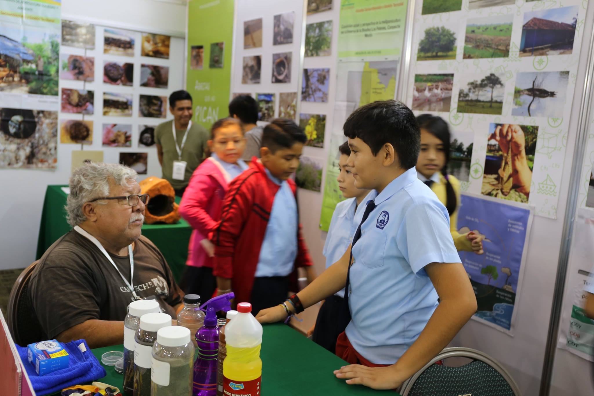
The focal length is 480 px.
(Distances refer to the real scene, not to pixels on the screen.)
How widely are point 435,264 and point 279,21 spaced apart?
3.63 metres

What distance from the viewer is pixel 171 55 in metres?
6.05

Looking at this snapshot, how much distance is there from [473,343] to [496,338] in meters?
0.16

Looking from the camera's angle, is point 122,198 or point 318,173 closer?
point 122,198

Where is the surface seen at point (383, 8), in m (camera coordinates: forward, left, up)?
(3.36, -0.60, 1.31)

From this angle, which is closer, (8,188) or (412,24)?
(412,24)

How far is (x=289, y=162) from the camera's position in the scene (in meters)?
2.45

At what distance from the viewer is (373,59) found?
11.3 feet

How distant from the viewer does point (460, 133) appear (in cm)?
283

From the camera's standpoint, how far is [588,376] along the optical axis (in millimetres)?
2269

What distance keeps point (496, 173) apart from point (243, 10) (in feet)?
11.0

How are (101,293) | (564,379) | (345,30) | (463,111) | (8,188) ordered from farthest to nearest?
(8,188) > (345,30) > (463,111) > (564,379) > (101,293)

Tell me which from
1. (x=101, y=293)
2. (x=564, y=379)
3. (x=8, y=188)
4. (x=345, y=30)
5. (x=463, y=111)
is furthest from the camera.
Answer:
(x=8, y=188)

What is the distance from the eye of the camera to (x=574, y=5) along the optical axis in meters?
2.29

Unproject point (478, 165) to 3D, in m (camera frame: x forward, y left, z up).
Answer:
(2.73, -1.02, 0.18)

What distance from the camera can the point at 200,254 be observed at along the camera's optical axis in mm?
2896

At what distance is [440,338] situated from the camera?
1270mm

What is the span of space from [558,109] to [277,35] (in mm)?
2743

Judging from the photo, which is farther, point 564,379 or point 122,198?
point 564,379

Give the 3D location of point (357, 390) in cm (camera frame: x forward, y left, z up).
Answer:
(132, -16, -52)

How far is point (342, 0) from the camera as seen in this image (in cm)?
370

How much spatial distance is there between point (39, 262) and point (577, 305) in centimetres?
233

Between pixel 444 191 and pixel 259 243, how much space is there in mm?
980
